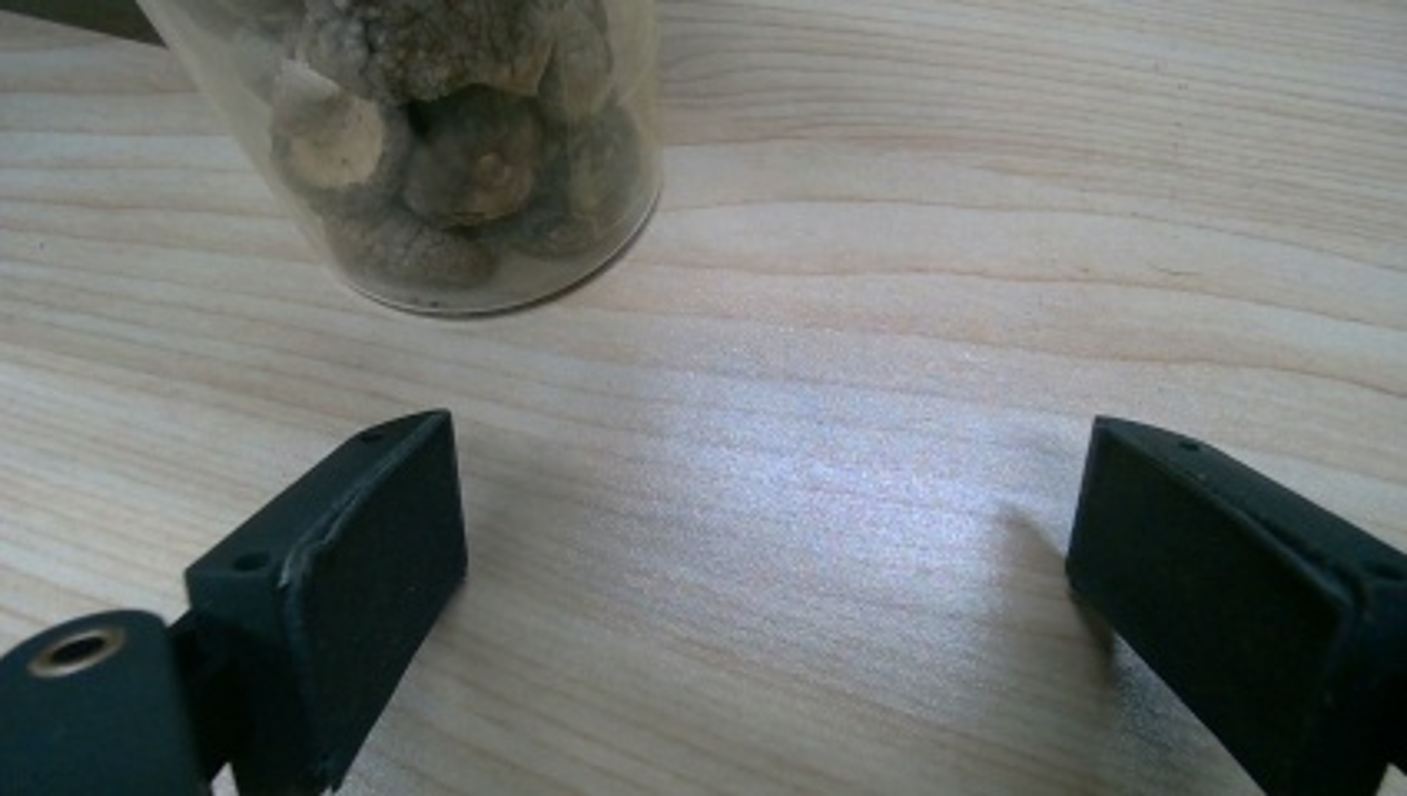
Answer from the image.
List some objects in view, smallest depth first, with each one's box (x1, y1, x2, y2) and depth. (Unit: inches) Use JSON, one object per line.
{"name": "dried brown mushroom", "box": [272, 60, 411, 212], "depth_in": 3.6}
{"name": "clear plastic jar", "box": [139, 0, 660, 315], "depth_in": 3.7}
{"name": "dried brown mushroom", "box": [538, 0, 614, 126], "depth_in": 3.7}
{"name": "dried brown mushroom", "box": [402, 86, 544, 229], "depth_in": 3.7}
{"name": "dried brown mushroom", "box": [325, 202, 494, 289], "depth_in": 4.2}
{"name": "dried brown mushroom", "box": [514, 106, 644, 255], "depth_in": 4.3}

